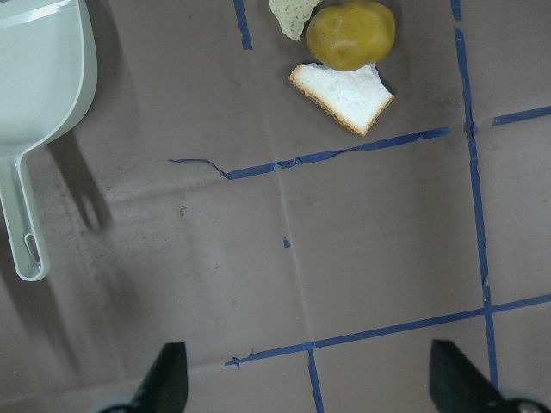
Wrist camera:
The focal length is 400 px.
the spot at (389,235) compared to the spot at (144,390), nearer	The spot at (144,390).
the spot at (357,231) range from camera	50cm.
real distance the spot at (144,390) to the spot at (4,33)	49cm.
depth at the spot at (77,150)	47cm.
